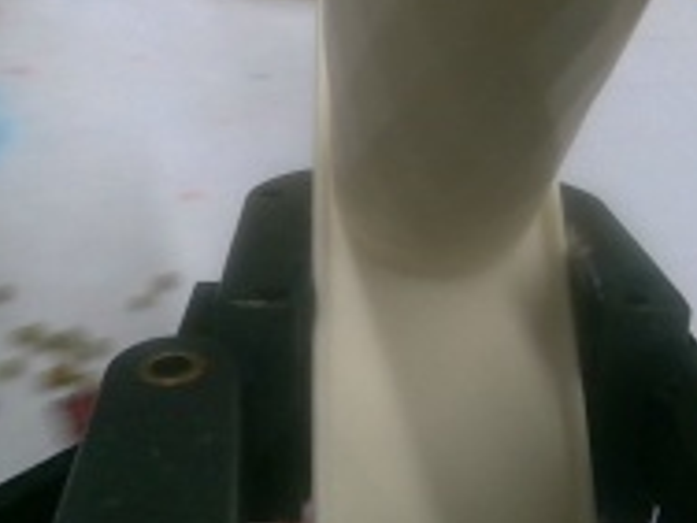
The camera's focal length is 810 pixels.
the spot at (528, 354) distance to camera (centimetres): 9
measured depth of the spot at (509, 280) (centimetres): 9
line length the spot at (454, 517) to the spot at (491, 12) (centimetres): 5
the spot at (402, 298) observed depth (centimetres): 9
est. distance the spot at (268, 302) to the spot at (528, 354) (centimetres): 3
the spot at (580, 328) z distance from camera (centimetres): 9
